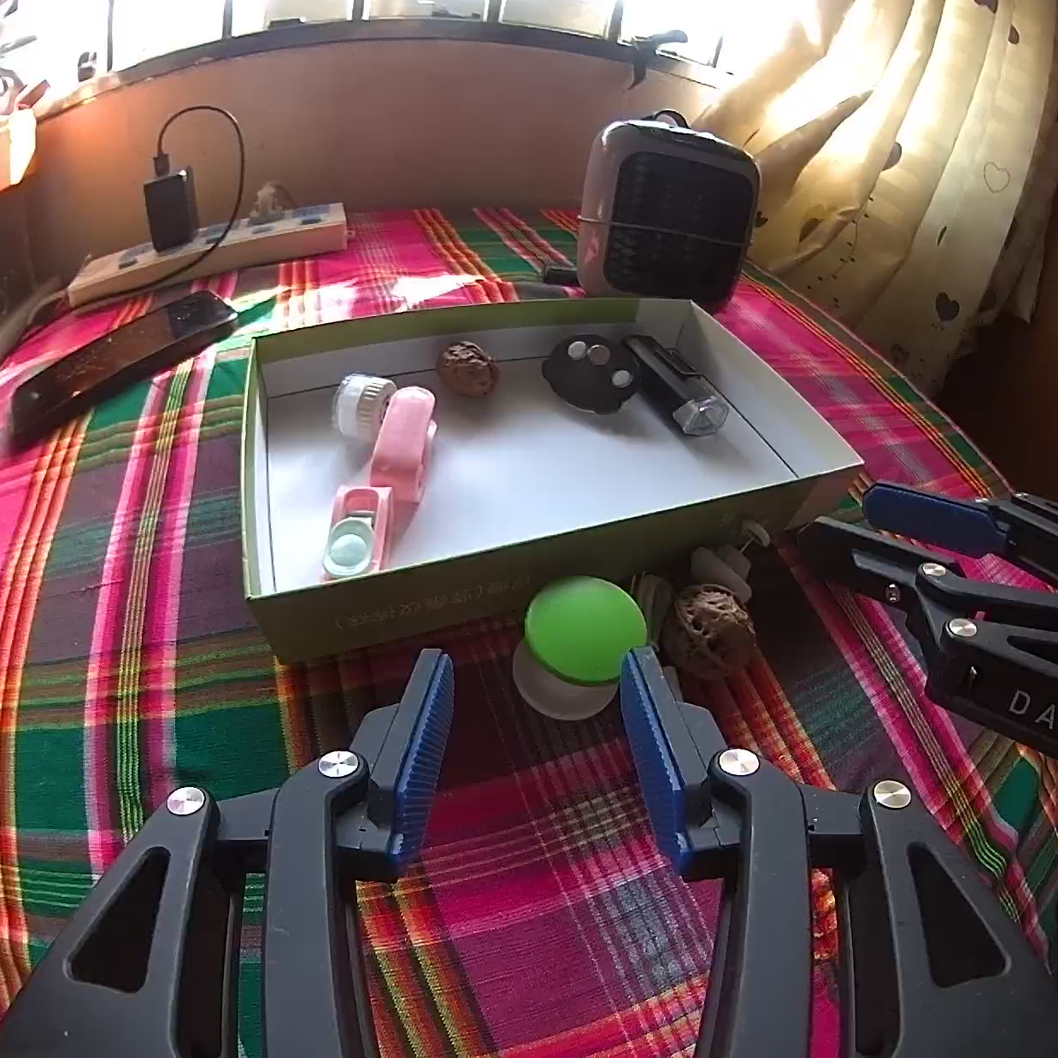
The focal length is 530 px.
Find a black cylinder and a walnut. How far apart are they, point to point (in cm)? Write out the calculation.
Black cylinder: pixel (675, 384), depth: about 24.2 cm
Walnut: pixel (467, 368), depth: about 22.4 cm
Offset across the image: about 9.7 cm
Depth offset = 24.2 - 22.4 = 1.8 cm
Total distance = sqrt(offset across the image^2 + depth offset^2) = sqrt(9.7^2 + 1.8^2) = 9.9 cm
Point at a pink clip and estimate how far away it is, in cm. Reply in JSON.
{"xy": [403, 439], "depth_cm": 18.5}
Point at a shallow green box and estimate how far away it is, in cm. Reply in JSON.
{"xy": [502, 578], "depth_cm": 15.2}
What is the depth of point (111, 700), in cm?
12.5
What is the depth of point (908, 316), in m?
0.676
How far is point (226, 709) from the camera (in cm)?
13.4
